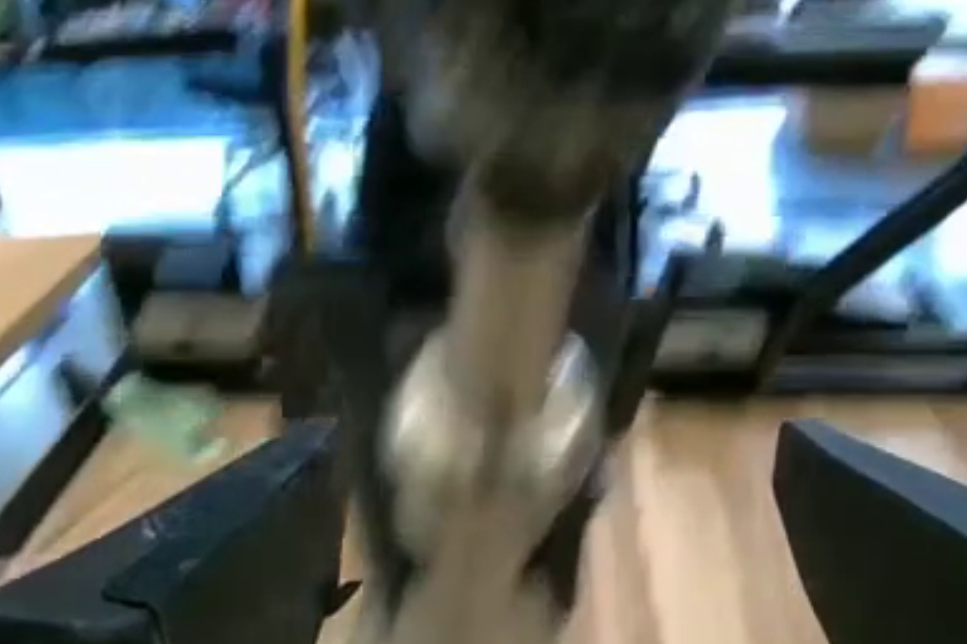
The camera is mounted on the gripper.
- Along the line the hand is pointing, how far ahead of the fingertips does the blurred stand at (x=489, y=421) lie?
- Approx. 53 mm
- Estimate how far the blurred stand at (x=489, y=421) sits to the left or right of the gripper tips.
- Left by 6 mm
